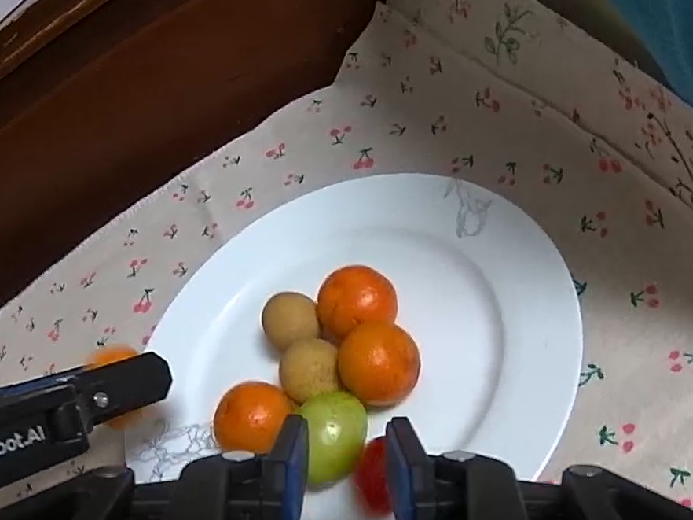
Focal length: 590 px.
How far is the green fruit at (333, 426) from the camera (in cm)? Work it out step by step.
Actual span ≈ 3.1 cm
Edge pixels: (329, 393), (341, 477)
Span in the image = √((341 - 329)² + (477 - 393)²) = 85 px
Depth = focal length × actual span / span in the image = 590 × 3.1 / 85 = 21.5 cm
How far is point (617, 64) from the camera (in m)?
0.180
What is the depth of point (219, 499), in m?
0.083
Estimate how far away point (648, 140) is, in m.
0.187
